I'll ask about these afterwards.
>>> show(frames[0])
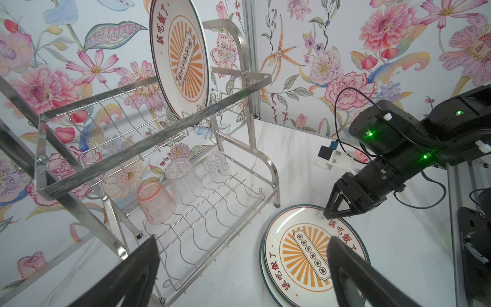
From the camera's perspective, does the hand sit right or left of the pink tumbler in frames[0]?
right

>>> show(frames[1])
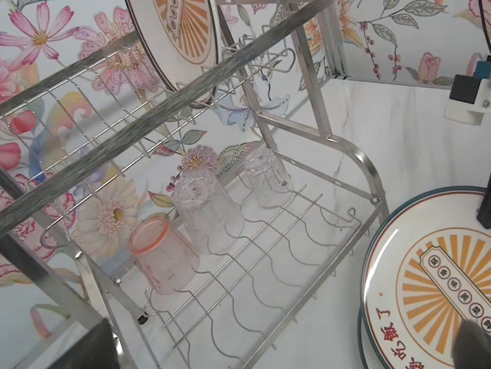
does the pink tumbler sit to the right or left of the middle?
left

